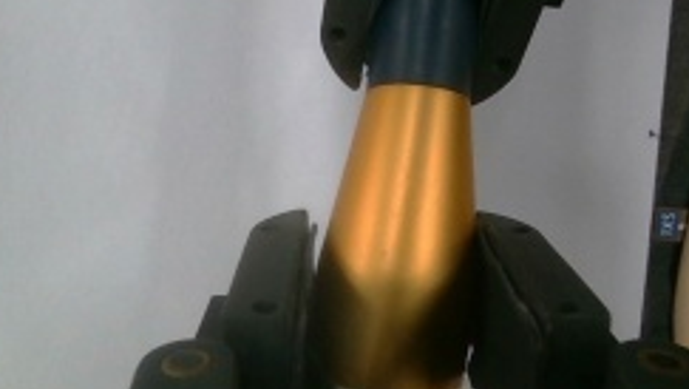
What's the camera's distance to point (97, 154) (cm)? 15.9
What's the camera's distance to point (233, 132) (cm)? 16.5
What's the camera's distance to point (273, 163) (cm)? 16.5
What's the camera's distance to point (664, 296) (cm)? 24.5
